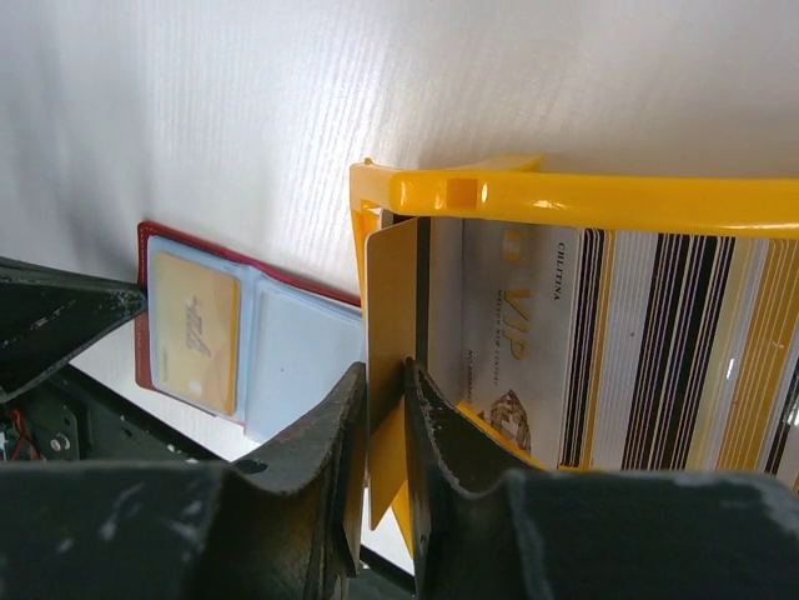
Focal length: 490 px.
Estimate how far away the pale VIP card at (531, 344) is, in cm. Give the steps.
Real size ~ 4.1 cm
Opposite edges: (463, 339), (569, 348)
Size in the image = sqrt((569 - 463)**2 + (348 - 339)**2) = 106 px
Depth = focal length * real size / size in the image = 490 * 4.1 / 106 = 19.0 cm
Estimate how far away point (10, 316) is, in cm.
23.4
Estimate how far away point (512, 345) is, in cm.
18.8
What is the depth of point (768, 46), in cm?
13.7
